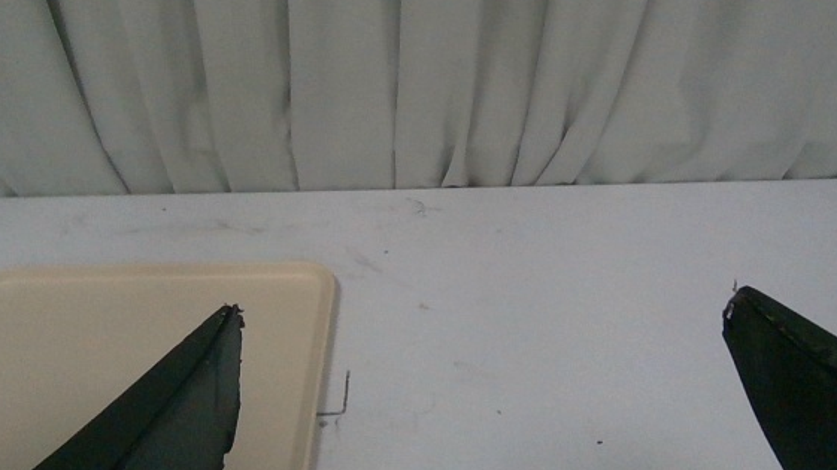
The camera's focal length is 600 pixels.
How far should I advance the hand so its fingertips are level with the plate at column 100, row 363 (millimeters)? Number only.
221
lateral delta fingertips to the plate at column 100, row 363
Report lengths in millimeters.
left by 232
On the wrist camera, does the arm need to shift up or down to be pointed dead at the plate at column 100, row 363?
down
